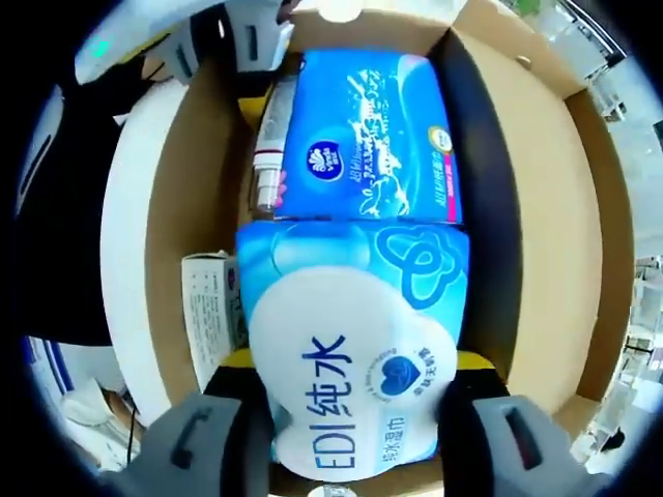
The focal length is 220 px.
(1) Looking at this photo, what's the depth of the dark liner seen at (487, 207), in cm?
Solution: 8.7 cm
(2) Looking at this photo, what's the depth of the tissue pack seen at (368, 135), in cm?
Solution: 9.6 cm
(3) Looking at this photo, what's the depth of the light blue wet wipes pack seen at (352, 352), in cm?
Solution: 6.2 cm
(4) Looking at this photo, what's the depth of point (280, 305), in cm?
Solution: 6.3 cm
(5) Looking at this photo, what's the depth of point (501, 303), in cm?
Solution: 7.5 cm
